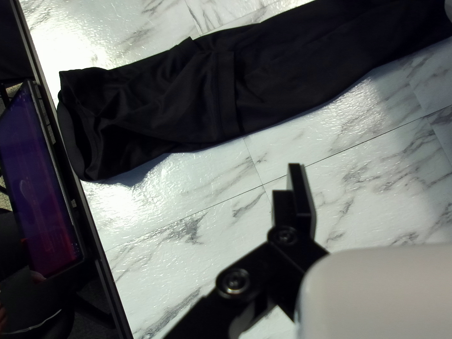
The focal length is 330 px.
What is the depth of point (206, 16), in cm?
62.6
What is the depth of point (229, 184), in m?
0.585
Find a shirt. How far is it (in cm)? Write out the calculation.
Pixel: (278, 75)
Edge pixels: (68, 129), (450, 21)
Size in pixels = √((450 - 68)² + (129 - 21)²) = 397 px
Physical size ≈ 69.4 cm
Depth = focal length · physical size / size in pixels = 330 · 69.4 / 397 = 57.7 cm
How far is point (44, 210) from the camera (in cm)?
62.8
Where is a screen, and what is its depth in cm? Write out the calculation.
Pixel: (37, 182)
Edge pixels: (11, 102), (59, 272)
Size in pixels = √((59 - 11)² + (272 - 102)²) = 177 px
Physical size ≈ 35.5 cm
Depth = focal length · physical size / size in pixels = 330 · 35.5 / 177 = 66.2 cm
